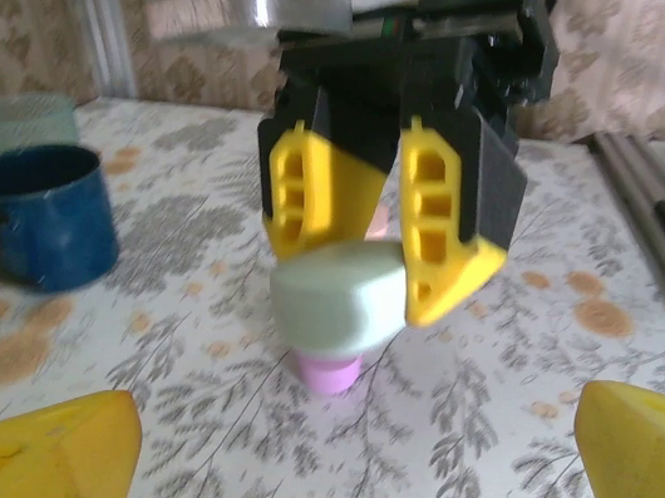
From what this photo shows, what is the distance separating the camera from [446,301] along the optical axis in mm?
154

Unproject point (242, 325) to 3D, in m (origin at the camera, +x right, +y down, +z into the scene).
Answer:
(-0.061, 0.052, 0.340)

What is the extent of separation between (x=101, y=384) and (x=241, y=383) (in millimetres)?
83

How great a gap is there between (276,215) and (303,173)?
0.020 metres

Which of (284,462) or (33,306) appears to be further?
(33,306)

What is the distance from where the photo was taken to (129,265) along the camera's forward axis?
0.395m

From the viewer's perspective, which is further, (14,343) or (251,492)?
(14,343)

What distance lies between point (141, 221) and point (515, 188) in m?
0.373

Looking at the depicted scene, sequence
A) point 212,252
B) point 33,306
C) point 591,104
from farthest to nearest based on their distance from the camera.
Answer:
1. point 591,104
2. point 212,252
3. point 33,306

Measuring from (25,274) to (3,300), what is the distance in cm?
3.4

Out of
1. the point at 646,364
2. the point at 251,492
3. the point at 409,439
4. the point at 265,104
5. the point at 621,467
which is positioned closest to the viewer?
the point at 621,467

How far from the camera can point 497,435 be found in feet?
0.883

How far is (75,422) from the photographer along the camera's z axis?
78 mm

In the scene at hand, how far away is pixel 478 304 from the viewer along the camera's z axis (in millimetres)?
360

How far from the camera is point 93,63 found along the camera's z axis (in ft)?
2.434

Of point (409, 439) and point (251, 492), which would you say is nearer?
point (251, 492)

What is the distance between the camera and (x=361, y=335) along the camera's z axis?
145 mm

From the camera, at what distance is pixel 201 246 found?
41.8 centimetres

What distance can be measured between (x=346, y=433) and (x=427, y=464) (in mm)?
45

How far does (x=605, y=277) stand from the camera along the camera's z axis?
0.388 metres

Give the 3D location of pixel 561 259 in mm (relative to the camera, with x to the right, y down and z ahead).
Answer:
(195, 9, 409)

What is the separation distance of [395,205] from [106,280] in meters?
0.266

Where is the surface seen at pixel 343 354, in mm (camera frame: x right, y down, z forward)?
(3, 32, 148)
